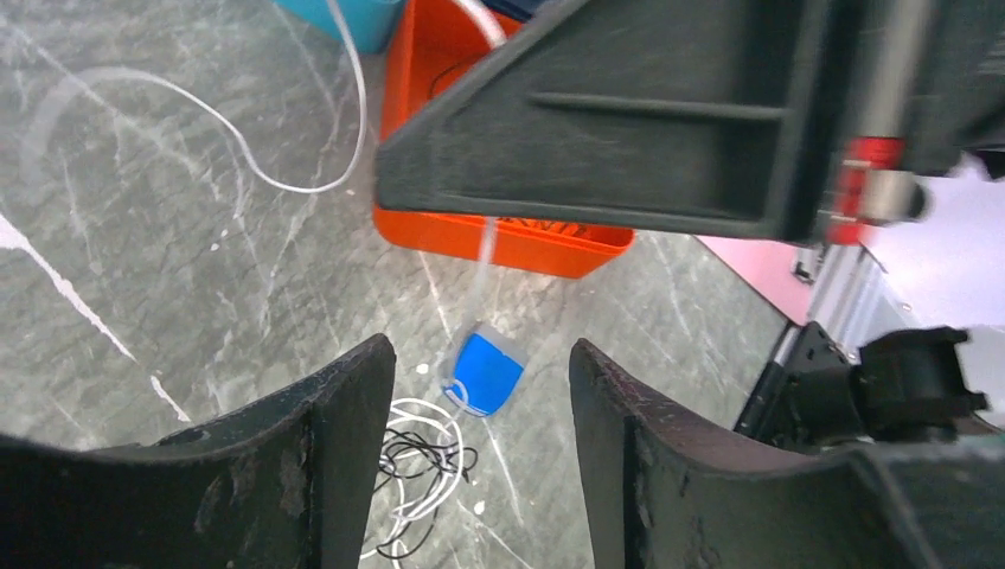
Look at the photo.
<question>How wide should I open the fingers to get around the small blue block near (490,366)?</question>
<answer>1.7 in.</answer>
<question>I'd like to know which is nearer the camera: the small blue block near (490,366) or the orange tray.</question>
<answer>The small blue block.</answer>
